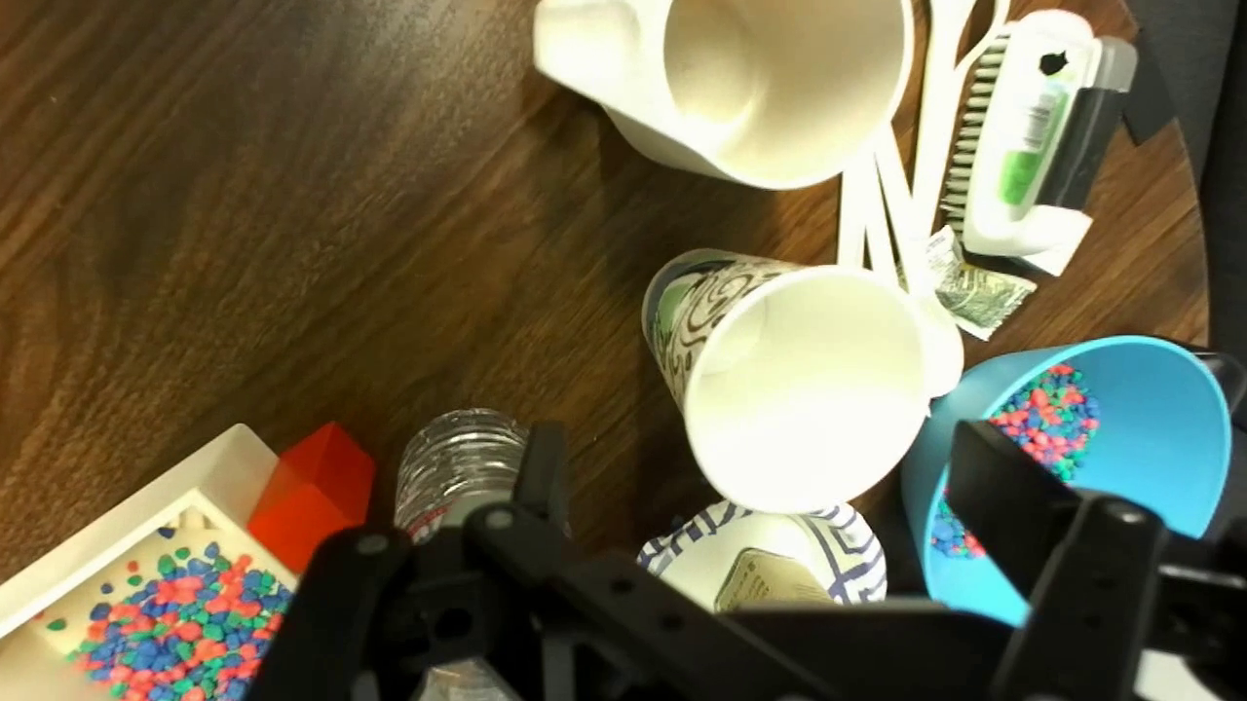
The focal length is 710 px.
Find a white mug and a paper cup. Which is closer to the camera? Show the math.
White mug: pixel (746, 89), depth ≈ 30.8 cm
Paper cup: pixel (833, 422), depth ≈ 25.6 cm
Comparison: 25.6 < 30.8
Answer: paper cup
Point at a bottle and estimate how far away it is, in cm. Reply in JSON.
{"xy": [465, 451], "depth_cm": 28.2}
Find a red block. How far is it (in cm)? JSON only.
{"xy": [314, 499], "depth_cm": 26.3}
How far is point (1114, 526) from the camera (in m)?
0.111
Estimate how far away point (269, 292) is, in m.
0.294
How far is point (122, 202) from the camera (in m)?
0.272
